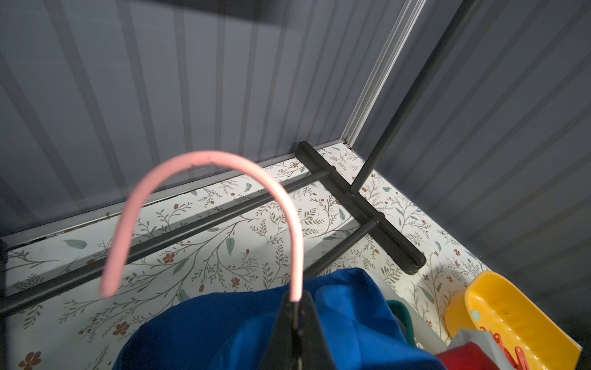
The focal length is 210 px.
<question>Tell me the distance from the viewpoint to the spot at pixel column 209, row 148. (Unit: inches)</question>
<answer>16.7 in from the camera.</answer>
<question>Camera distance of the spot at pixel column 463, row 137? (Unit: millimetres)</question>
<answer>Its depth is about 519 mm.</answer>
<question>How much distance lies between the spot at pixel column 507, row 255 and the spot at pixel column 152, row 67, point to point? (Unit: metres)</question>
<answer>My estimate is 0.825 m.</answer>
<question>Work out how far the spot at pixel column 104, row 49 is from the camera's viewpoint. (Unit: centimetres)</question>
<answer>24.1 cm from the camera.</answer>
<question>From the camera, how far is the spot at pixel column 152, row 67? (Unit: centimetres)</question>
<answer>It's roughly 28.1 cm from the lens.</answer>
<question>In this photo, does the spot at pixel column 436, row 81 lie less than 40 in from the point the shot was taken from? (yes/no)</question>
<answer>Yes</answer>
